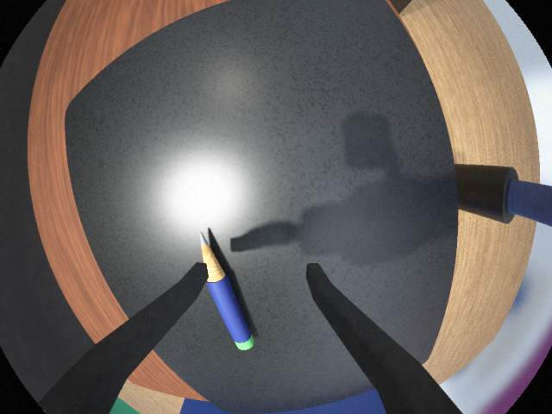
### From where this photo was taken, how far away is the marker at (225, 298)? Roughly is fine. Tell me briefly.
The depth is 6 in.

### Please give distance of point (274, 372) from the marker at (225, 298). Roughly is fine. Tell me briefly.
Straight line: 6 in.

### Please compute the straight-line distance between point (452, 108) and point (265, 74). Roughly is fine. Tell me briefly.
Just about 59 in.

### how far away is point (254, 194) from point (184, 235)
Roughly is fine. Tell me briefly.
That's roughly 3 in.

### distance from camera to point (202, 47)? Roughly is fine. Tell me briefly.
I'd estimate 5 in.

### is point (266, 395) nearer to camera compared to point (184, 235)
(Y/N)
N.

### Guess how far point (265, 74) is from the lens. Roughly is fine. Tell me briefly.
5 in, roughly.

